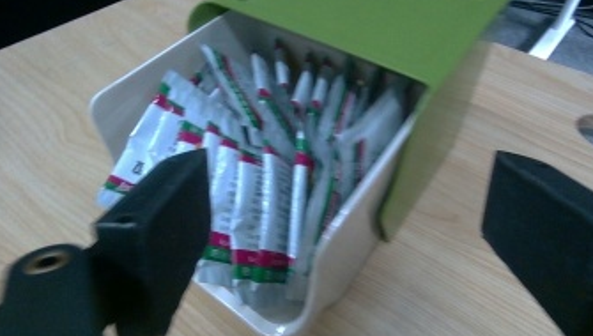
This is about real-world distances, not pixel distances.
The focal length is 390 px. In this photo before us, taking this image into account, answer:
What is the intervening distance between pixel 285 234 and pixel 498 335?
142 mm

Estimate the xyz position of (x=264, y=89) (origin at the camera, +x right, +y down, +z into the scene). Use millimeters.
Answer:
(-18, -44, 214)

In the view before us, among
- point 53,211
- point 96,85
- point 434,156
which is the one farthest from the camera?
point 96,85

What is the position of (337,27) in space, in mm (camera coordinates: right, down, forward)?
(21, -73, 197)

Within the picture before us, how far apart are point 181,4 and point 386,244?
0.411 m

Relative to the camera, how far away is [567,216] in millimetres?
68

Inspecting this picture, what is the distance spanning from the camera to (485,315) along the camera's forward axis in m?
0.223

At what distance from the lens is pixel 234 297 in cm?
17.7

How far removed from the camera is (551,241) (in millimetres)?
73

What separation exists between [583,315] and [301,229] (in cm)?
11.4

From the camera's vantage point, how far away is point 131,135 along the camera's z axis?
0.649 ft

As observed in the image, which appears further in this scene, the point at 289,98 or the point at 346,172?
the point at 289,98

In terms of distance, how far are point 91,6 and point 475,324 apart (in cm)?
97.1

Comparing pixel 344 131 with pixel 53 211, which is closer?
pixel 344 131

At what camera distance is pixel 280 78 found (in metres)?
0.221

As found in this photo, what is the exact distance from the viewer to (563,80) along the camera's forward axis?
14.58 inches

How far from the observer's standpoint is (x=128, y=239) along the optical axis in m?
0.064
